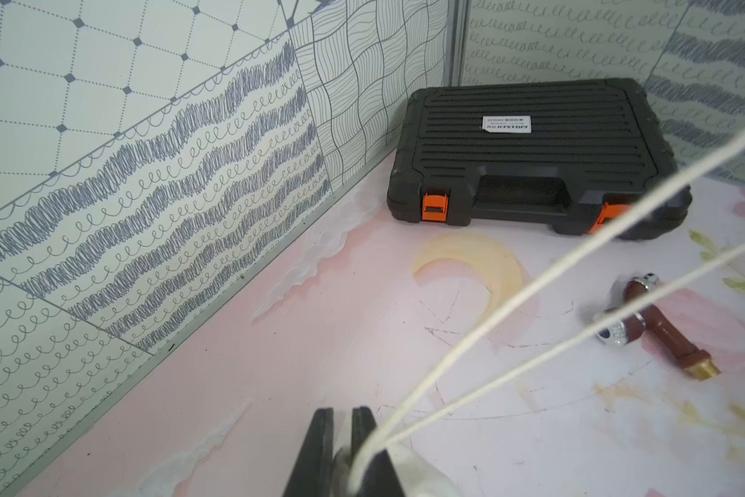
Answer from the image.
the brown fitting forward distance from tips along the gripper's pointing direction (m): 0.206
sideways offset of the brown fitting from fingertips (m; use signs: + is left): -0.354
